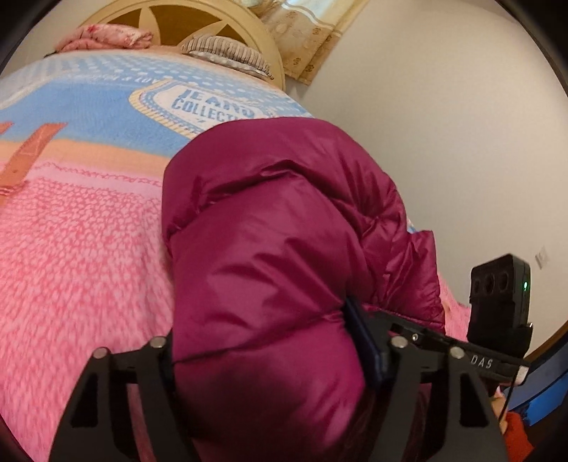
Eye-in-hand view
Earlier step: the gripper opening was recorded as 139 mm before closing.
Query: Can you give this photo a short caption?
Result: Gripper holding bundled fabric over a bed
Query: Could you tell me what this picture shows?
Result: A black gripper holds a bundle of dark magenta fabric above a bed with a pink and blue cover, with a curtain and a pale wall behind.
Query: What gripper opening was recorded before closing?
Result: 139 mm
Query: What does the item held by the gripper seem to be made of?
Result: It seems to be made of a smooth, slightly shiny fabric.
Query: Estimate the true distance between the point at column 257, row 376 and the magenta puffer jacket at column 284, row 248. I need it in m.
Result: 0.047 m
